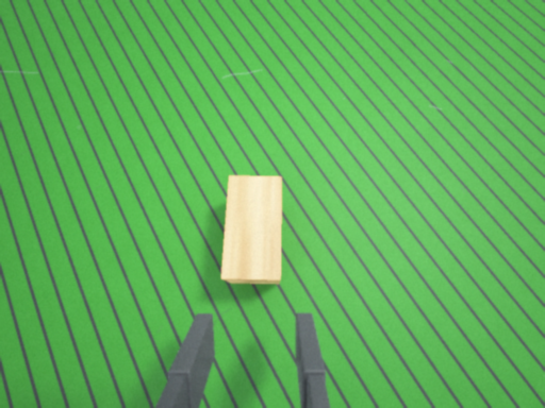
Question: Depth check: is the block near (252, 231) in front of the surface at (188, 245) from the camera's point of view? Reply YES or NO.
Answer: YES

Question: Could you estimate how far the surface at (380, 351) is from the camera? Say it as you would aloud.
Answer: Sixteen centimetres

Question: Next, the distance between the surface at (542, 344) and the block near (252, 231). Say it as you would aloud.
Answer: Eighteen centimetres

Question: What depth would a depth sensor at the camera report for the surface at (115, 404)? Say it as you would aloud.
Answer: Fifteen centimetres

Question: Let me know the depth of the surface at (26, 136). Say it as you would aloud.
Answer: Twenty-one centimetres

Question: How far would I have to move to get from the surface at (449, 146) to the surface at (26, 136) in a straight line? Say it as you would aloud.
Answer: Thirty-one centimetres

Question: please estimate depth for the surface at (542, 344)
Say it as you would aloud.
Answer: Sixteen centimetres

